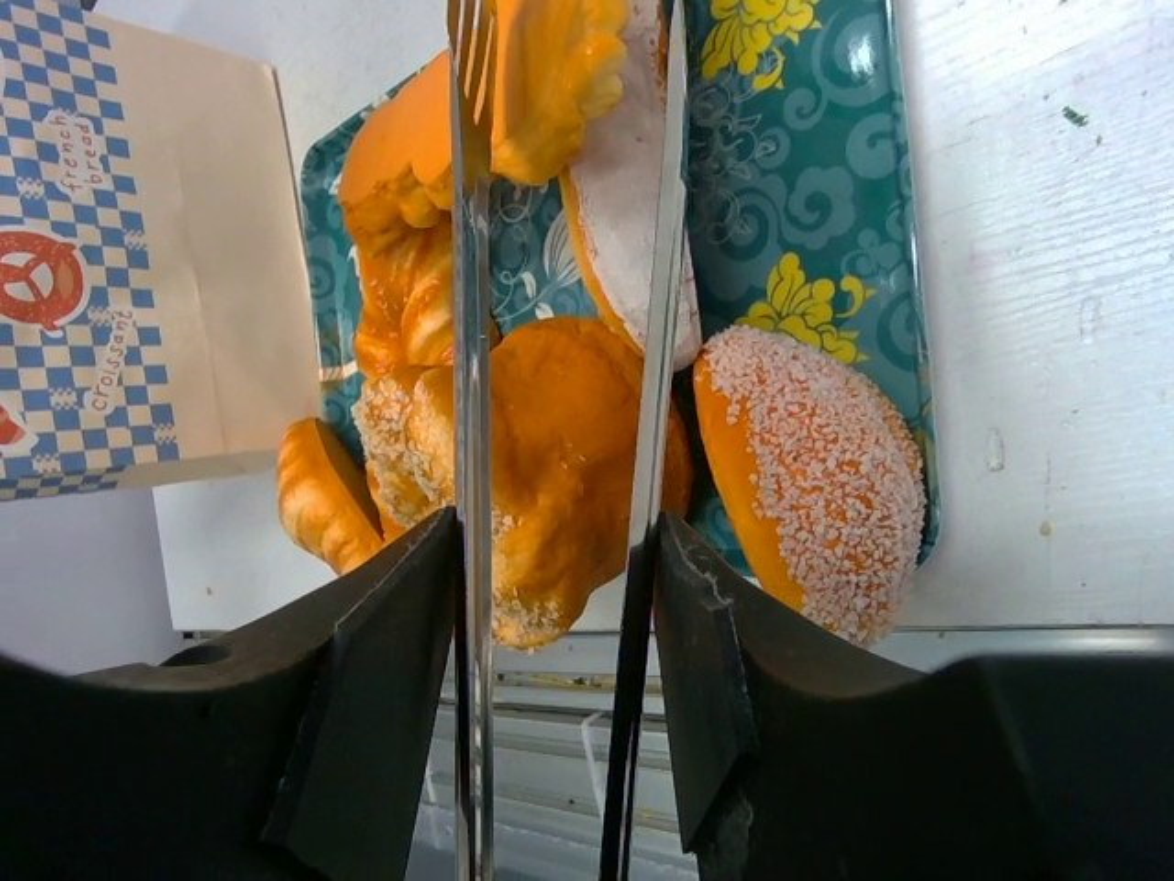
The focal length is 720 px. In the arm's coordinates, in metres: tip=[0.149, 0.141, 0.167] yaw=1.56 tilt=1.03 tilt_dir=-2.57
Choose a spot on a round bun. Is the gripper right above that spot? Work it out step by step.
Round bun: pixel (813, 457)
Spot straight below the gripper: (769, 487)
Gap right in the image ≈ 0.012 m
Gap up in the image ≈ 0.010 m
Image right, in the arm's axes = (cos(yaw), sin(yaw)) = (cos(1.56), sin(1.56)) = (0.011, 1.000)
Image up, in the arm's axes = (-sin(yaw), cos(yaw)) = (-1.000, 0.011)
Move = gap right × image right + gap up × image up = 0.012 × (0.011, 1.000) + 0.010 × (-1.000, 0.011) = (-0.010, 0.012) m
New position = tip + move = (0.149, 0.141) + (-0.010, 0.012) = (0.139, 0.153) m
Distance to move = √((-0.010)² + 0.012²) = 0.016 m
Lined up (within 0.02 m)? 0.016 < 0.02, so yes
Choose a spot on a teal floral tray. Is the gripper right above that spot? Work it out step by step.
Teal floral tray: pixel (800, 191)
Spot straight below the gripper: (769, 487)
Gap right in the image ≈ -0.023 m (as if seen from straight overhead; perspective puts the point's pixel right of the landing spot)
Gap up in the image ≈ 0.103 m
Image right, in the arm's axes = (cos(yaw), sin(yaw)) = (cos(1.56), sin(1.56)) = (0.011, 1.000)
Image up, in the arm's axes = (-sin(yaw), cos(yaw)) = (-1.000, 0.011)
Move = gap right × image right + gap up × image up = -0.023 × (0.011, 1.000) + 0.103 × (-1.000, 0.011) = (-0.103, -0.022) m
New position = tip + move = (0.149, 0.141) + (-0.103, -0.022) = (0.046, 0.119) m
Distance to move = √((-0.103)² + (-0.022)²) = 0.105 m
Lined up (within 0.02 m)? 0.105 ≥ 0.02, so no
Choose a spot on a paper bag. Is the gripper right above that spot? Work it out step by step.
Paper bag: pixel (160, 353)
Spot straight below the gripper: (769, 487)
Gap right in the image ≈ -0.376 m
Gap up in the image ≈ 0.047 m
Image right, in the arm's axes = (cos(yaw), sin(yaw)) = (cos(1.56), sin(1.56)) = (0.011, 1.000)
Image up, in the arm's axes = (-sin(yaw), cos(yaw)) = (-1.000, 0.011)
Move = gap right × image right + gap up × image up = -0.376 × (0.011, 1.000) + 0.047 × (-1.000, 0.011) = (-0.051, -0.375) m
New position = tip + move = (0.149, 0.141) + (-0.051, -0.375) = (0.098, -0.234) m
Distance to move = √((-0.051)² + (-0.375)²) = 0.378 m
Lined up (within 0.02 m)? 0.378 ≥ 0.02, so no
